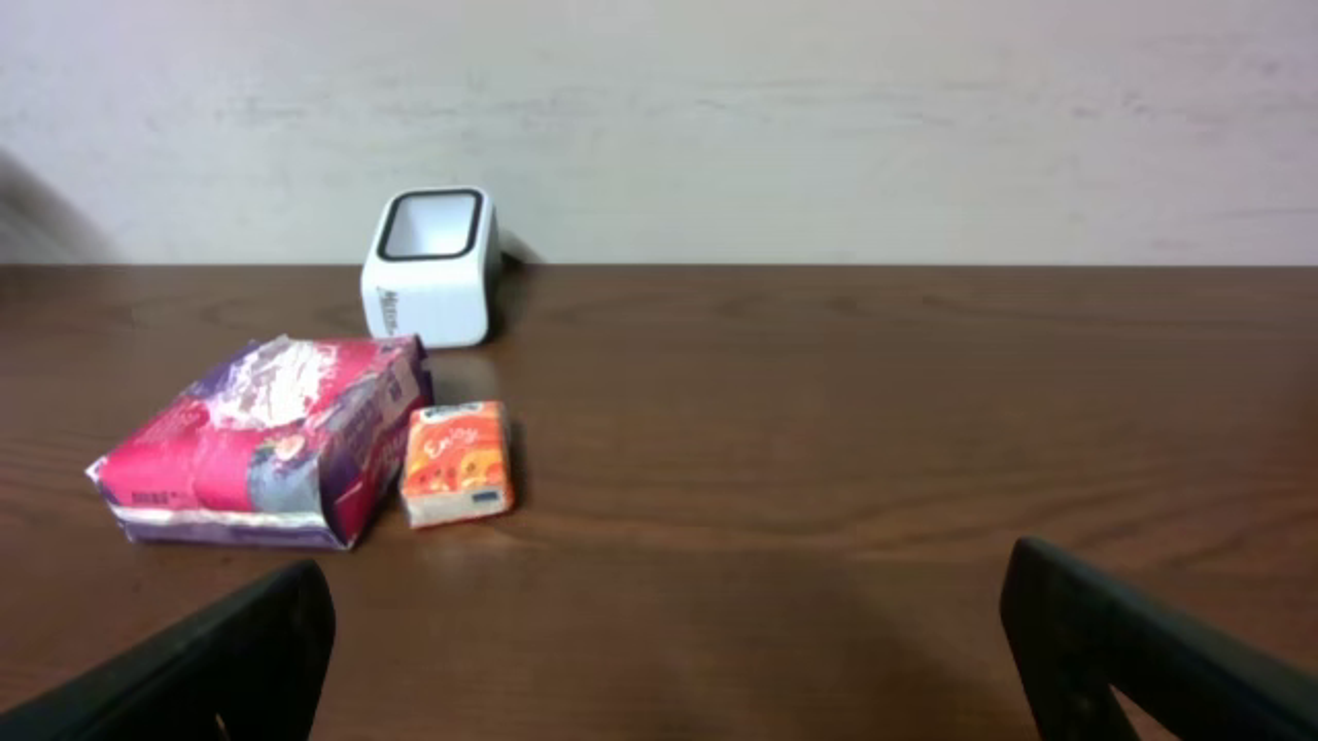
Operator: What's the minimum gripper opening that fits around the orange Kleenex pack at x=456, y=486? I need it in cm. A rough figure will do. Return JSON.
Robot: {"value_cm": 5}
